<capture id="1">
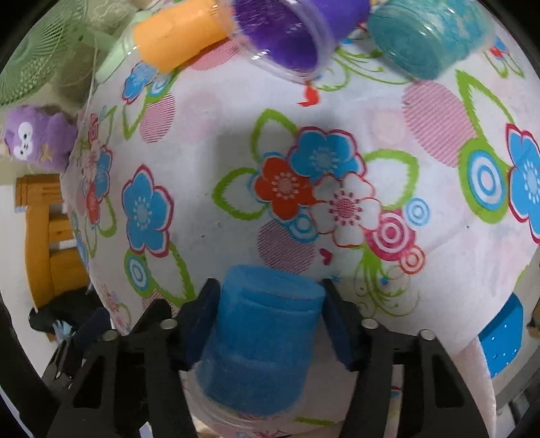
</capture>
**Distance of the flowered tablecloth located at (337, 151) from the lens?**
approx. 11.2 centimeters

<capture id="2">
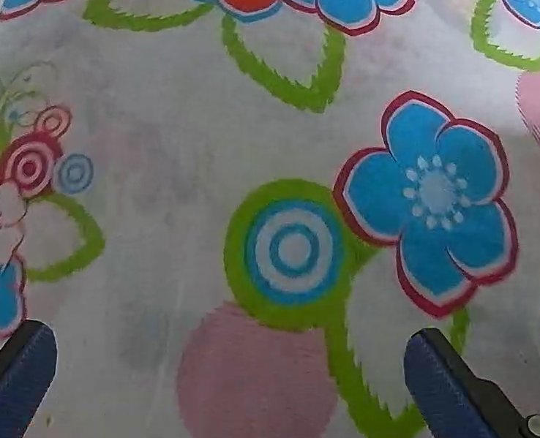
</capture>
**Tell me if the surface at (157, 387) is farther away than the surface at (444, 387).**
yes

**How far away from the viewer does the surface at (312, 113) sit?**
approx. 18.8 centimeters

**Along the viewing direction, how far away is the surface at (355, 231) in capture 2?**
approx. 17.3 centimeters

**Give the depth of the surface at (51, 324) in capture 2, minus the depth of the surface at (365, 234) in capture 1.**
3.8 centimeters

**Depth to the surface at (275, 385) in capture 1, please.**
approx. 8.0 centimeters

